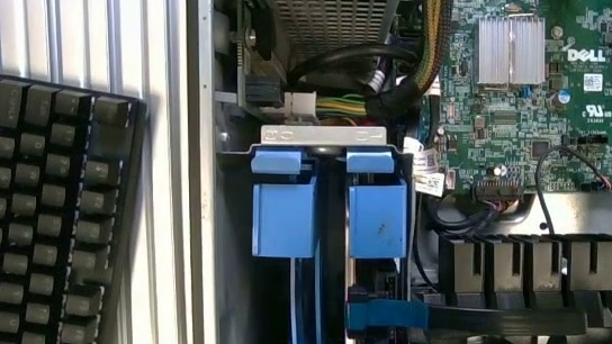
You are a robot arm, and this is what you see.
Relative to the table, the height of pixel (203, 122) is 171 millimeters.
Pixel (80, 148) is 34 millimeters above the table.
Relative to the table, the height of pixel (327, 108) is 96 millimeters.
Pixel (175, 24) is 0 millimeters above the table.
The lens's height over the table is 316 millimeters.
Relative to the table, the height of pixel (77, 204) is 35 millimeters.
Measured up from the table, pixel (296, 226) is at 158 millimeters.
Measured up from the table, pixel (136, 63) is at 0 millimeters.
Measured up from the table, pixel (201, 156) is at 172 millimeters.
